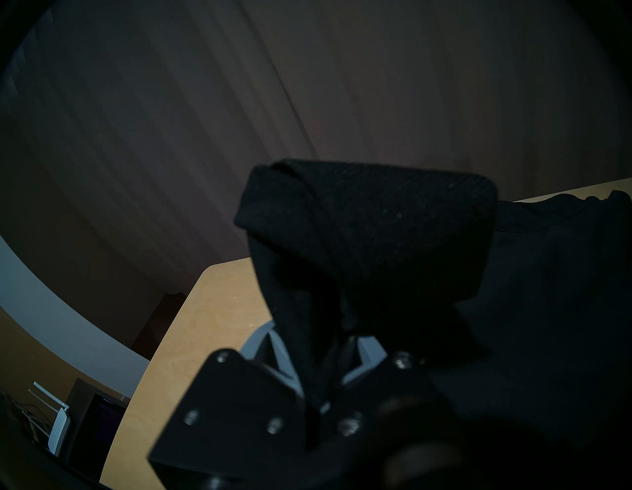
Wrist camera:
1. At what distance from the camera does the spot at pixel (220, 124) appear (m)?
0.802
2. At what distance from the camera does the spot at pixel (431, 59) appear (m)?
0.561
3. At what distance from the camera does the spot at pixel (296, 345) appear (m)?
0.086
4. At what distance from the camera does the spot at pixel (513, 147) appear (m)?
0.653
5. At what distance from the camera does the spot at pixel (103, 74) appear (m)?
0.716
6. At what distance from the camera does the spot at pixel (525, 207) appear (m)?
0.234
